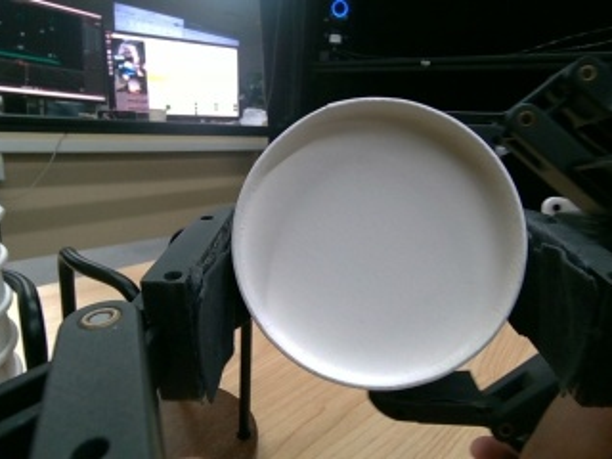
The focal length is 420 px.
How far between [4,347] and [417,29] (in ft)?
4.42

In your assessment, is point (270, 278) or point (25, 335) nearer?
point (270, 278)

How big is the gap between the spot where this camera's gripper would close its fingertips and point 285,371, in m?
0.25

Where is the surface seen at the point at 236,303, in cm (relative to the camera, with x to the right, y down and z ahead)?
(-1.6, 1.7, 9.7)

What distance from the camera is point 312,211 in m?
0.10

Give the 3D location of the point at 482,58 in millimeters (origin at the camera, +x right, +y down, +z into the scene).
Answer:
(462, -447, 1053)

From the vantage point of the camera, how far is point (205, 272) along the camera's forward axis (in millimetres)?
82

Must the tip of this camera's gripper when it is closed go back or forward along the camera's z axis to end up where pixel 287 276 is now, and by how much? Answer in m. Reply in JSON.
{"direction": "back", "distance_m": 0.020}

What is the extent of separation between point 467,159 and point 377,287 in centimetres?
3.6

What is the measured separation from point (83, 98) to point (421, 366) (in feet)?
6.61

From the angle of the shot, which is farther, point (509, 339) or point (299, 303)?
point (509, 339)

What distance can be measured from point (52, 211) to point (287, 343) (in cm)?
161.2

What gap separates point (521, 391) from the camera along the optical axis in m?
0.14

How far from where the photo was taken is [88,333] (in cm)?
6.8

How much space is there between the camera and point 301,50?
4.621ft

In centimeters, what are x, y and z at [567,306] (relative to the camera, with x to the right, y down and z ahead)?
(5.1, 1.5, 7.7)

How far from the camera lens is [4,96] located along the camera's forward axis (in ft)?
5.22

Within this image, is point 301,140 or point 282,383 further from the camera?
point 282,383

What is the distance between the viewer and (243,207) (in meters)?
0.09

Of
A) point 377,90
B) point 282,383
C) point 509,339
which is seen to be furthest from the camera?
point 377,90

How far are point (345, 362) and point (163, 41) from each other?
2.17 metres

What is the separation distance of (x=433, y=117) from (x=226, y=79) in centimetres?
231.6

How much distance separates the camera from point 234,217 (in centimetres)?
9.2

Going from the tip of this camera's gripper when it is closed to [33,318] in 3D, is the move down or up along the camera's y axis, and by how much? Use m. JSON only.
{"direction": "down", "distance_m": 0.024}

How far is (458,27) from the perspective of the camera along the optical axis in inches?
45.64

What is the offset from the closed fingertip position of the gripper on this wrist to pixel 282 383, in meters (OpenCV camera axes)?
(-0.034, 0.111, 0.208)

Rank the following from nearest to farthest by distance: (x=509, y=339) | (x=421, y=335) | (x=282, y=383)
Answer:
(x=421, y=335), (x=282, y=383), (x=509, y=339)
